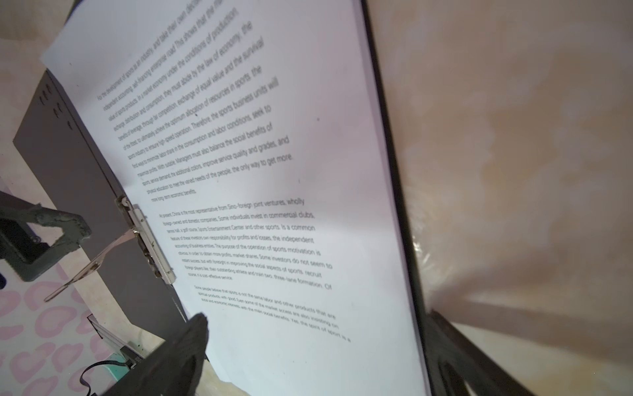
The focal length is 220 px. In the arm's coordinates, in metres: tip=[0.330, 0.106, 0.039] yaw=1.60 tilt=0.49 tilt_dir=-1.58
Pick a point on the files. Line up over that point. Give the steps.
Files: at (274, 137)
Where the gripper would land: (334, 283)
Error right in the picture ≈ -0.031 m
Error up in the picture ≈ 0.067 m
Picture right, in the arm's axes = (cos(yaw), sin(yaw)) = (cos(1.60), sin(1.60)) = (-0.029, 1.000)
Picture up, in the arm's axes = (-sin(yaw), cos(yaw)) = (-1.000, -0.029)
Move = error right × picture right + error up × picture up = -0.031 × (-0.029, 1.000) + 0.067 × (-1.000, -0.029) = (-0.066, -0.033) m
Target = tip + move = (0.330, 0.106) + (-0.066, -0.033) = (0.264, 0.073) m
Distance to move = √((-0.066)² + (-0.033)²) = 0.074 m
Lined up before moving (within 0.02 m)? 0.074 ≥ 0.02, so no
